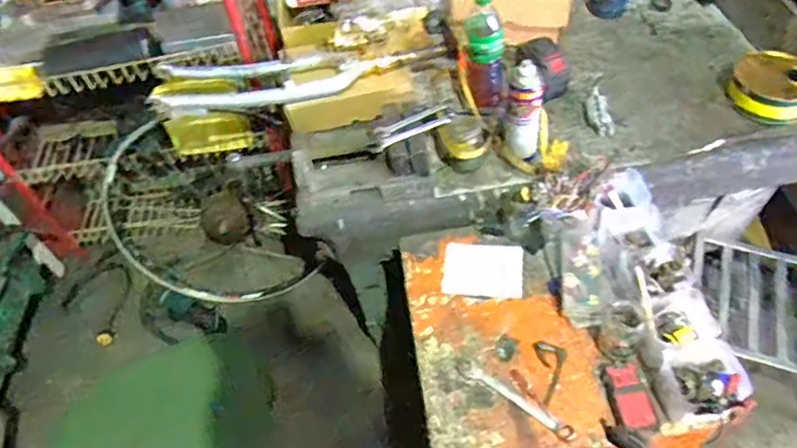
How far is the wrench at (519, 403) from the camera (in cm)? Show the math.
Opposite edges: (467, 369), (573, 438)
Actual size across the line of sight: about 19.9 cm
Size in pixels = sqrt((573 - 467)^2 + (438 - 369)^2) = 126 px
Focal length: about 590 px
Distance = focal length * actual size / size in pixels = 590 * 19.9 / 126 = 93.2 cm
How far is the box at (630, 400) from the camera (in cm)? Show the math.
Opposite edges: (623, 365), (641, 428)
Actual size across the line of sight: about 10.0 cm
Size in pixels = sqrt((641 - 623)^2 + (428 - 365)^2) = 66 px
Distance = focal length * actual size / size in pixels = 590 * 10.0 / 66 = 89.4 cm
